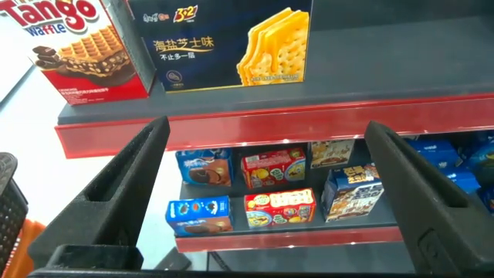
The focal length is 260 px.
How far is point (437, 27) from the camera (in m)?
0.342
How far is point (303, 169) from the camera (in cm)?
58.5
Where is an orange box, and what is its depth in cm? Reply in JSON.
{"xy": [285, 207], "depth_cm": 51.1}
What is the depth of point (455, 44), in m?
0.313
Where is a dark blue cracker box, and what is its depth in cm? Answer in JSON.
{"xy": [197, 216], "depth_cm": 51.5}
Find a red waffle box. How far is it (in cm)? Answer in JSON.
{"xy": [272, 168], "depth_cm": 57.2}
